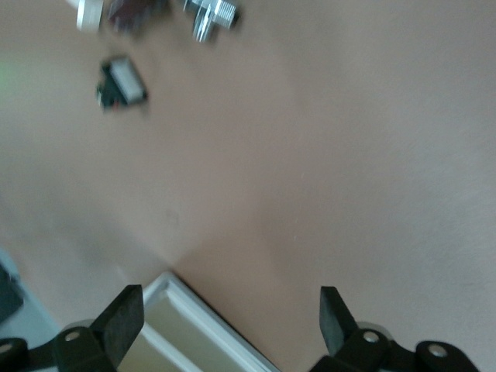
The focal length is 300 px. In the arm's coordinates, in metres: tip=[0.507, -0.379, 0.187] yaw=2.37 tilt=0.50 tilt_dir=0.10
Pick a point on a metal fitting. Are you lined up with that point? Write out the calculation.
Metal fitting: pixel (214, 13)
Spot straight below the gripper: (299, 170)
Error right in the image ≈ -0.081 m
Error up in the image ≈ 0.150 m
Image right, in the arm's axes = (cos(yaw), sin(yaw)) = (cos(2.37), sin(2.37)) = (-0.717, 0.697)
Image up, in the arm's axes = (-sin(yaw), cos(yaw)) = (-0.697, -0.717)
Move = error right × image right + error up × image up = -0.081 × (-0.717, 0.697) + 0.150 × (-0.697, -0.717) = (-0.046, -0.164) m
Goal = tip + move = (0.507, -0.379) + (-0.046, -0.164) = (0.461, -0.543) m
Distance to move = √((-0.046)² + (-0.164)²) = 0.170 m
Lined up (within 0.02 m)? 0.170 ≥ 0.02, so no
